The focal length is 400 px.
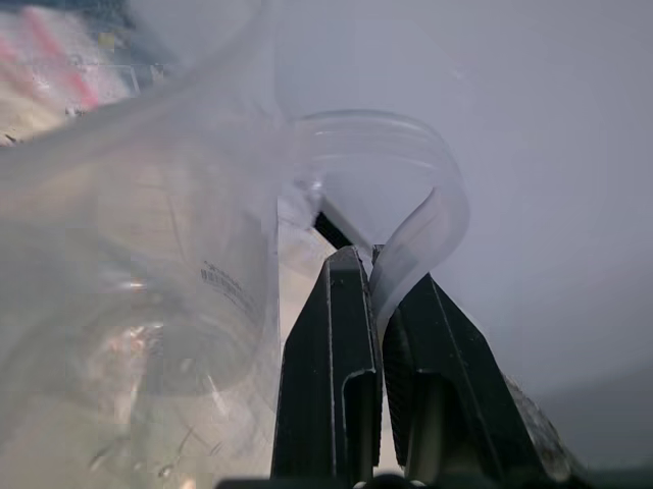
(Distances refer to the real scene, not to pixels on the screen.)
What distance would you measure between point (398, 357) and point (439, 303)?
0.01 meters

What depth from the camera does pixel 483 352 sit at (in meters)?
0.06

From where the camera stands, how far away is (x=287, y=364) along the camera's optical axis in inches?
2.45

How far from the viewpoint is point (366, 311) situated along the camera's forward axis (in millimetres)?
69

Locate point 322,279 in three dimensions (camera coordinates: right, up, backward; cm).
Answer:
(0.0, -0.7, -7.6)

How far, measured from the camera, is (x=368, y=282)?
0.08 metres

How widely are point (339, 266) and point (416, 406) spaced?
2.9cm

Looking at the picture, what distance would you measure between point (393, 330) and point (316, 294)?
0.049ft

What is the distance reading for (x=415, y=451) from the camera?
0.07 metres

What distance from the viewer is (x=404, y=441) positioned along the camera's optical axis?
0.07m

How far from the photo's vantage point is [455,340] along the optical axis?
0.06 metres

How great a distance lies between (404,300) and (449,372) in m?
0.01

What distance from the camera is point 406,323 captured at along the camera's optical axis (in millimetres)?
67

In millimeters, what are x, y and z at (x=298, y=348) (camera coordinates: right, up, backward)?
(-4, -17, -64)

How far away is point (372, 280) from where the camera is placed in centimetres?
7.7

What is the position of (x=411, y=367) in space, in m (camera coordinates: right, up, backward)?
(0.014, -0.019, -0.061)
